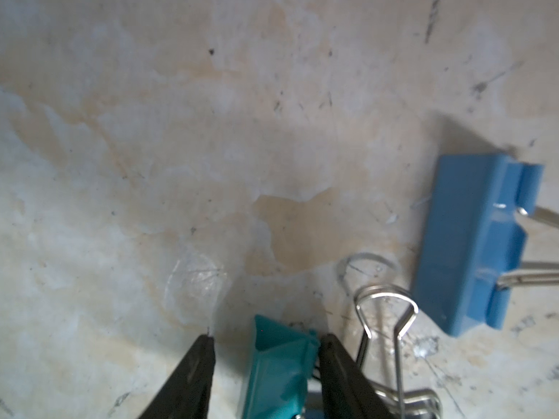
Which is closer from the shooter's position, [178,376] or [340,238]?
[178,376]

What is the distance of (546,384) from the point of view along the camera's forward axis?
9.3 centimetres

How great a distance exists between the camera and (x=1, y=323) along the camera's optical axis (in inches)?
4.34

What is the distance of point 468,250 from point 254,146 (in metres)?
0.07

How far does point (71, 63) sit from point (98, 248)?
0.229ft

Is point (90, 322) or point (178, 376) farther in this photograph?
point (90, 322)

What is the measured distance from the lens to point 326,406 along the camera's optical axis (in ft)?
0.27

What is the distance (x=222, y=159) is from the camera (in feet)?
0.30

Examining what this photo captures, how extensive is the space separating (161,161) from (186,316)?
0.06m

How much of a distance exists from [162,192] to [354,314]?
0.09m

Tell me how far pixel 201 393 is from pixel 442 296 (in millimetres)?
81

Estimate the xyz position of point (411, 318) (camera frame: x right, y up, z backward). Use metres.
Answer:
(0.050, -0.039, -0.094)

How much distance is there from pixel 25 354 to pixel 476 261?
19.2 cm

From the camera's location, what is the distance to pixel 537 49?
79mm

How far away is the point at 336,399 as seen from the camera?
0.07 meters

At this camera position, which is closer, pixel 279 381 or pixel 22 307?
pixel 279 381

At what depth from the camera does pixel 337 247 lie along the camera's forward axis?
92mm

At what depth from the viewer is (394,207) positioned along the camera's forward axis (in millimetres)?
88

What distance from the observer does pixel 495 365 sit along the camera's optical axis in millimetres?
94

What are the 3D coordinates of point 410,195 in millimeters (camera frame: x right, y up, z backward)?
(46, 4, -87)

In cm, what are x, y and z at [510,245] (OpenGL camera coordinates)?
(7.2, -1.0, -7.8)
